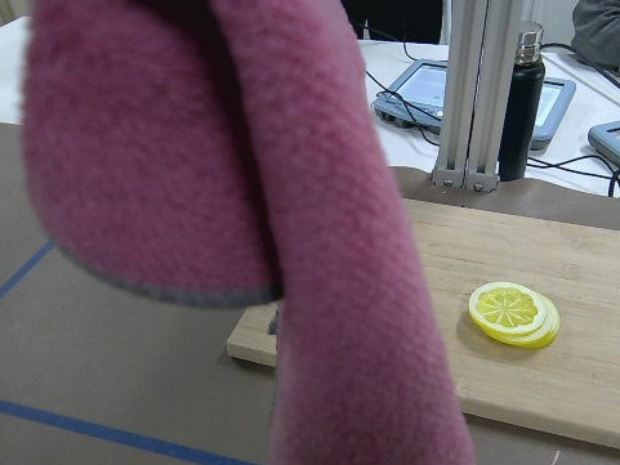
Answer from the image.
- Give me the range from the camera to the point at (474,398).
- around 420 millimeters
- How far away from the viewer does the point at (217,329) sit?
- around 510 millimeters
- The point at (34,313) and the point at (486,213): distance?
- around 436 millimeters
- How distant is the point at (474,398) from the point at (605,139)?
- around 616 millimeters
